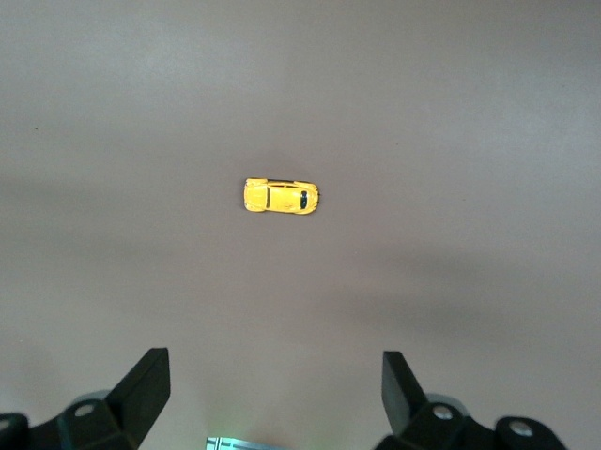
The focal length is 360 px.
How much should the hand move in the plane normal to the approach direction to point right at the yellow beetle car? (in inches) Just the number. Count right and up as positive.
0.2, 2.4
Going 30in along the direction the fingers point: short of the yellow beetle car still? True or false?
false
